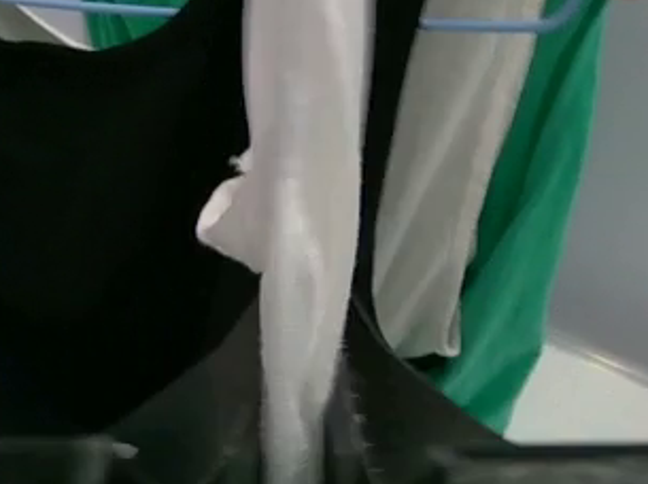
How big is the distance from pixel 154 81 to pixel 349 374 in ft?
0.73

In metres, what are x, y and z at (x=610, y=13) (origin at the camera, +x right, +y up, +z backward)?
(0.194, 0.155, -0.558)

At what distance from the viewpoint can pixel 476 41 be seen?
35.6cm

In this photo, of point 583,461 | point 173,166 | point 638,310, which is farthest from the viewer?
point 638,310

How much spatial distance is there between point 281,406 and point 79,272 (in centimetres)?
29.1

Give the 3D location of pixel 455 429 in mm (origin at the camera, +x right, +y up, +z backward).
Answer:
(13, -18, -83)

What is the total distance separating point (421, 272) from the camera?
45.4 centimetres

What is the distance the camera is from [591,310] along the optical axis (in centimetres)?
71.2

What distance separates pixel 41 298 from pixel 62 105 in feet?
0.33

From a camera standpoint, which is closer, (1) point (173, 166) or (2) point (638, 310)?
(1) point (173, 166)

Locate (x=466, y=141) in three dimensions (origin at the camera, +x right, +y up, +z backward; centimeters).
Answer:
(6.7, 4.8, -39.3)

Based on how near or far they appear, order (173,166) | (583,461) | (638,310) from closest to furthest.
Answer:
(583,461) → (173,166) → (638,310)

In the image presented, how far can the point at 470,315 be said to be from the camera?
1.586 ft

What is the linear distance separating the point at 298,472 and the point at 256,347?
0.02m

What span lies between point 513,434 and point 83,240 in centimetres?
38.4

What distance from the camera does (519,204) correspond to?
43.3cm

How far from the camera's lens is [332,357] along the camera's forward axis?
0.346 ft

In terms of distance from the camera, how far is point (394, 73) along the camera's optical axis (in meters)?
0.28

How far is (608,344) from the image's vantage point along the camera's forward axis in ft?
2.33

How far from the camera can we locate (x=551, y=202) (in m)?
0.42

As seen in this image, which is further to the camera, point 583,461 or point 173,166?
point 173,166

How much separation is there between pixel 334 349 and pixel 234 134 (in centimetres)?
20.7
